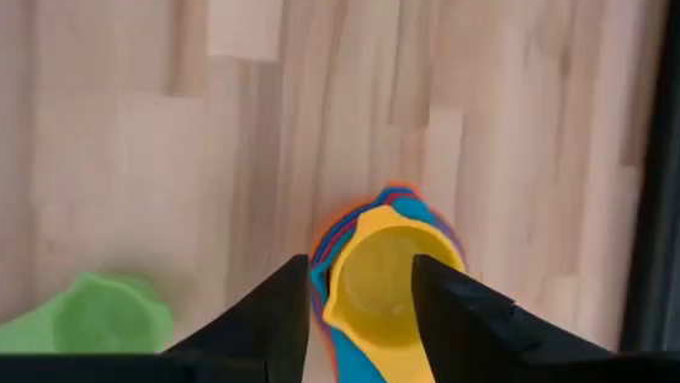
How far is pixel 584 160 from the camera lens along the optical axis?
27.4 cm

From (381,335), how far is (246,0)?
201mm

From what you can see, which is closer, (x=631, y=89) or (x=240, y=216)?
(x=240, y=216)

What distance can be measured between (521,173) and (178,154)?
0.718ft

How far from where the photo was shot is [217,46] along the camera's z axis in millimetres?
233

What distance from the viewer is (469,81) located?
25.8 centimetres

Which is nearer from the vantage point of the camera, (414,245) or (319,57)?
(414,245)

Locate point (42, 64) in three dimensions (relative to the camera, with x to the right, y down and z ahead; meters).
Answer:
(-0.167, -0.071, 0.219)

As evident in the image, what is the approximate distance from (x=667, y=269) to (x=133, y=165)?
35.3 centimetres

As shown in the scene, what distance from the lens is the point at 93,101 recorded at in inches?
8.84

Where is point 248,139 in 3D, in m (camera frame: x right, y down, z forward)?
(-0.055, -0.031, 0.239)

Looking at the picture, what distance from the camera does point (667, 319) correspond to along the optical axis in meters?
0.28

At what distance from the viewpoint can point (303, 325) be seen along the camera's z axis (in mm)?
89

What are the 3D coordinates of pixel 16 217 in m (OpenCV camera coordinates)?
(-0.186, 0.015, 0.222)

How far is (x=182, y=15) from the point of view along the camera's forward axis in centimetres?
22.9

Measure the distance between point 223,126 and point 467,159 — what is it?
154 mm

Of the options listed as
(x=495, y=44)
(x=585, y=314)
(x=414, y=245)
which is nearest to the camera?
(x=414, y=245)

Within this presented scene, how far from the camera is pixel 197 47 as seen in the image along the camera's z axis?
23.1 cm

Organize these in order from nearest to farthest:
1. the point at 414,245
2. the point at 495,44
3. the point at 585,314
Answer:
1. the point at 414,245
2. the point at 495,44
3. the point at 585,314

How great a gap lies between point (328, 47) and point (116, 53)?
122mm

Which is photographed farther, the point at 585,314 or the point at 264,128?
the point at 585,314

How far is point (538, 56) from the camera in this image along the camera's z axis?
264 mm

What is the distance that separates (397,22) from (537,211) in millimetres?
154
